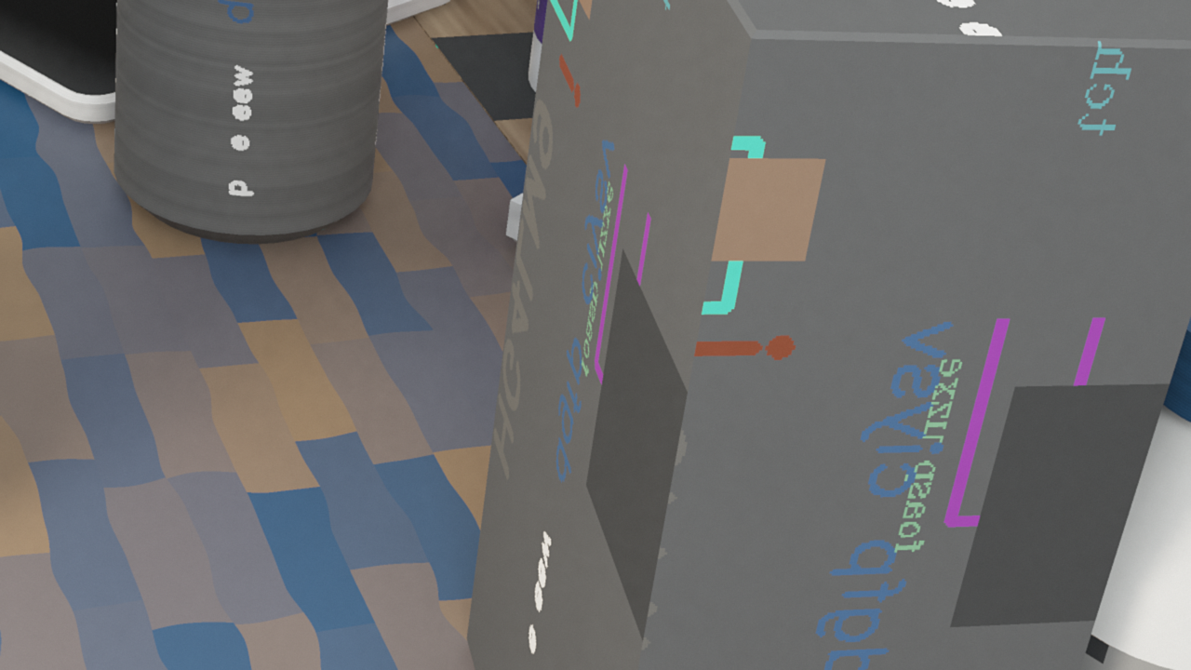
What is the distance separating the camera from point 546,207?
14.47 inches

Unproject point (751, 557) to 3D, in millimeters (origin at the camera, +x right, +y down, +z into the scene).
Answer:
(21, 31, 311)

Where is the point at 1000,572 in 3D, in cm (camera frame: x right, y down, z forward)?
(5.8, 3.4, 32.3)

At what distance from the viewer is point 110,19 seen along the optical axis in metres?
0.63

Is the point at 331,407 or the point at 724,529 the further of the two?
the point at 331,407

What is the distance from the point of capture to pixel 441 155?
603 mm

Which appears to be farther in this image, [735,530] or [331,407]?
[331,407]

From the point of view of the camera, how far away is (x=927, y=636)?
32.6 cm

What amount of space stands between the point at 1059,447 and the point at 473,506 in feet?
0.61

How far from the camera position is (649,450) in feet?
1.02

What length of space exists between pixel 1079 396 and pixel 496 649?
0.458 feet

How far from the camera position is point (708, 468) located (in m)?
0.30

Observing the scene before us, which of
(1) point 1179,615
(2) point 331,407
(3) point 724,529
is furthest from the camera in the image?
(2) point 331,407

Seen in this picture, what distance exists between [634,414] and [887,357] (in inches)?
1.56

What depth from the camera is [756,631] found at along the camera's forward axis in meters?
0.32

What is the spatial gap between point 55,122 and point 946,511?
0.34 meters

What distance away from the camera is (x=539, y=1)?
633mm

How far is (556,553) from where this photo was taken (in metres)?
0.36

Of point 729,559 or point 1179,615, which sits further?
point 1179,615

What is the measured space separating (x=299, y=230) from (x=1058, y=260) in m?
0.28

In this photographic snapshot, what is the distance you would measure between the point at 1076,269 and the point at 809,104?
47mm

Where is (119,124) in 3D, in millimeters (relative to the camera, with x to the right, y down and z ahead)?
(-115, -51, 547)

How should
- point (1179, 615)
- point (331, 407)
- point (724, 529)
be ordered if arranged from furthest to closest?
point (331, 407) > point (1179, 615) > point (724, 529)
